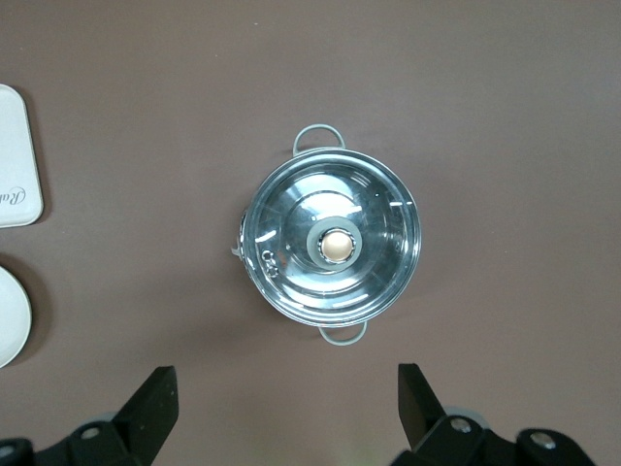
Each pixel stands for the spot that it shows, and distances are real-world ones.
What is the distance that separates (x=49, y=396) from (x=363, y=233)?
600 millimetres

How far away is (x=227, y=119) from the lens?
1.999ft

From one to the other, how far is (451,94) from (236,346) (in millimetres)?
559

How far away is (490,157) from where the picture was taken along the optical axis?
0.636 metres

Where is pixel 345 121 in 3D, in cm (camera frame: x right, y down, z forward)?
(5.4, -18.6, 61.8)

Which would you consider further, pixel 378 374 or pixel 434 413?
pixel 378 374

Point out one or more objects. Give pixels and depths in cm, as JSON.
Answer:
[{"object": "pot", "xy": [332, 244], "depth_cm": 45.2}]

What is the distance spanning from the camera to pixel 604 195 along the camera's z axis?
0.652 meters

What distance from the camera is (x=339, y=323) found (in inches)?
20.66

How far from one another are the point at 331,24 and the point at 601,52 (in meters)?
0.458

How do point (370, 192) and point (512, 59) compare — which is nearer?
point (370, 192)

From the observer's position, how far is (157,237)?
0.621 m

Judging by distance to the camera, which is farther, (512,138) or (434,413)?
(512,138)

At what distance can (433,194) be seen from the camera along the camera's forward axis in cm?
63.6

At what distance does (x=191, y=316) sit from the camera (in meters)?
0.635

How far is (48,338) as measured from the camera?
62.6cm

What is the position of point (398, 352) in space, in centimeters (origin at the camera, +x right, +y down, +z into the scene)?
(15.0, 20.8, 65.8)

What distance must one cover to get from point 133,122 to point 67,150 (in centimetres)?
11.6
